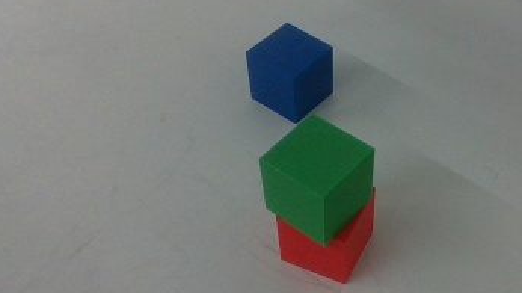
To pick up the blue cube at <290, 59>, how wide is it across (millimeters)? 75 mm
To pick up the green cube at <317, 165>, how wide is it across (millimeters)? 71 mm
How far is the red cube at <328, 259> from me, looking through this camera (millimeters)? 461 mm
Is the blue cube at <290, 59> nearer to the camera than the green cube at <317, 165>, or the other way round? The green cube
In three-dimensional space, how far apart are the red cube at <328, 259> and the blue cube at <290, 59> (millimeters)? 167 mm
